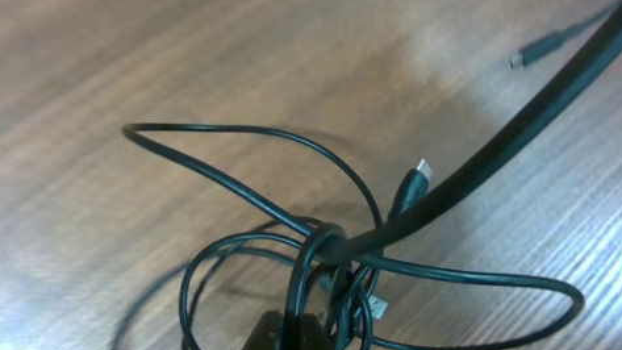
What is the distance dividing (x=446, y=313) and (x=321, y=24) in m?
0.213

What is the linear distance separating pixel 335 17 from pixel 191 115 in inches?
4.95

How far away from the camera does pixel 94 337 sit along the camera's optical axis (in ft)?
0.757

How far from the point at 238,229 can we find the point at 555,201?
0.740 ft

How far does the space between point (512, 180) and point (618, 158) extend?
0.312ft

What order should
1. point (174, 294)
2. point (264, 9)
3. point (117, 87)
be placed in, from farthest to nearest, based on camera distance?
1. point (264, 9)
2. point (117, 87)
3. point (174, 294)

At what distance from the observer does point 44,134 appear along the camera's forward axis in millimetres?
249

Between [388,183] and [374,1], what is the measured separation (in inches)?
5.37

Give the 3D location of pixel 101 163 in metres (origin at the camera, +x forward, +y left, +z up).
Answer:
(0.253, 0.127, 0.007)

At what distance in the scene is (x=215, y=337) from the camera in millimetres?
244

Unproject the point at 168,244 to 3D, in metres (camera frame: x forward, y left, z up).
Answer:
(0.250, 0.085, -0.041)

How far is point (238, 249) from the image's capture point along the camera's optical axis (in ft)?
0.845

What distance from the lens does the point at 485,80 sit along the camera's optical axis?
1.055 ft

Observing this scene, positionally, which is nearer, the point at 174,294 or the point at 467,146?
the point at 174,294

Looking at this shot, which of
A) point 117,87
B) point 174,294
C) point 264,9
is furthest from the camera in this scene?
point 264,9

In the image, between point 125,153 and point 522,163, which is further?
point 522,163

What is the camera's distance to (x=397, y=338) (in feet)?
0.871

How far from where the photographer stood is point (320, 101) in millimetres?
290

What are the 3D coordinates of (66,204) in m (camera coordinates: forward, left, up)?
(0.243, 0.144, -0.017)

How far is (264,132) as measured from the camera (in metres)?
0.277

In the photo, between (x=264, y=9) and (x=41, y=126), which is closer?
(x=41, y=126)

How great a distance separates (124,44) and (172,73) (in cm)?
3.7

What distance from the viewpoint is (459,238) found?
28.9 centimetres
